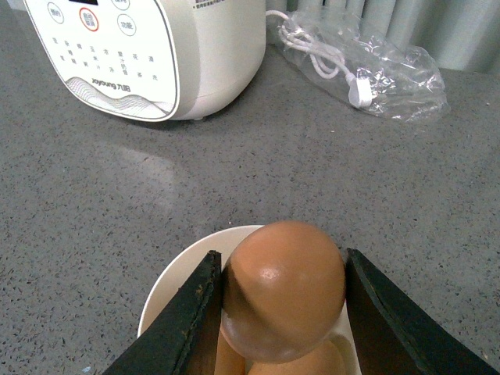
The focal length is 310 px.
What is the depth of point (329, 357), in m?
0.15
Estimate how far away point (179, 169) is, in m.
0.30
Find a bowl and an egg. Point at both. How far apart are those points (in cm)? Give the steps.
Bowl: pixel (223, 241), depth ≈ 19.0 cm
Egg: pixel (283, 276), depth ≈ 8.9 cm
Offset across the image ≈ 2.7 cm
Depth offset = 19.0 − 8.9 = 10.1 cm
Total distance = √(offset across the image² + depth offset²) = √(2.7² + 10.1²) = 10.5 cm
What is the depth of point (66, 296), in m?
0.21
